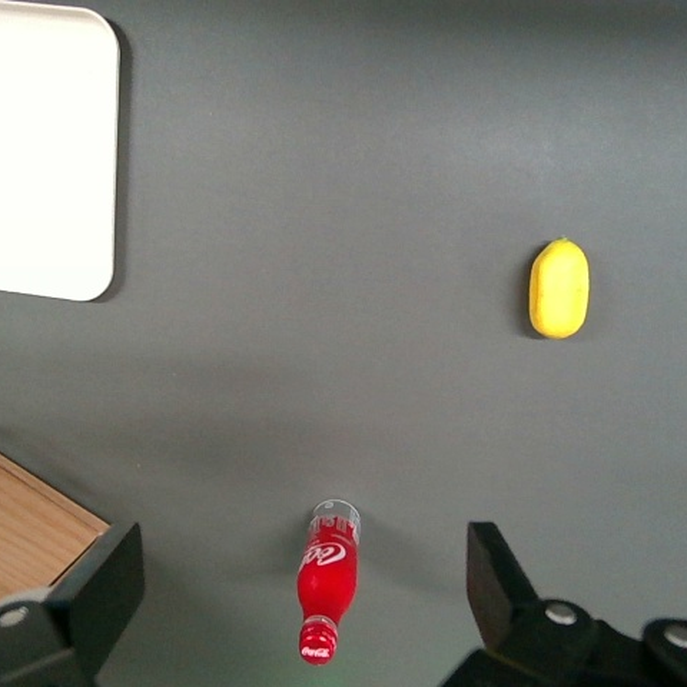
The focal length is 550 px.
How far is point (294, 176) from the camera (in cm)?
51.4
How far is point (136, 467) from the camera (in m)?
0.594
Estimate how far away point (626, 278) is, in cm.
50.9
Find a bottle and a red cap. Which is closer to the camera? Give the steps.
Bottle: pixel (328, 576), depth ~ 46.4 cm
Red cap: pixel (318, 640), depth ~ 40.9 cm
Comparison: 40.9 < 46.4
Answer: red cap
